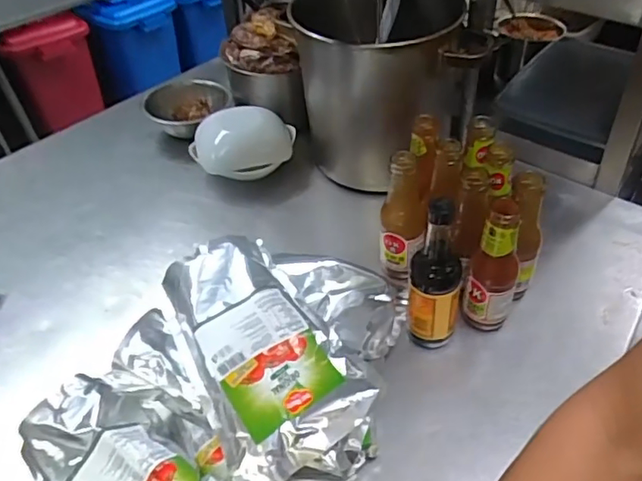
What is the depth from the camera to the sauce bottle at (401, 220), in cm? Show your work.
Opposite edges: (401, 150), (401, 289)
Real size across the view ~ 18.2 cm
Size in the image = 289 - 150 = 139 px
Focal length ~ 540 px
Depth = focal length * real size / size in the image = 540 * 18.2 / 139 = 70.7 cm
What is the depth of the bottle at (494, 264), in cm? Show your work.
Opposite edges: (507, 196), (482, 331)
Real size across the view ~ 16.3 cm
Size in the image = sqrt((507 - 482)**2 + (331 - 196)**2) = 137 px
Depth = focal length * real size / size in the image = 540 * 16.3 / 137 = 64.2 cm
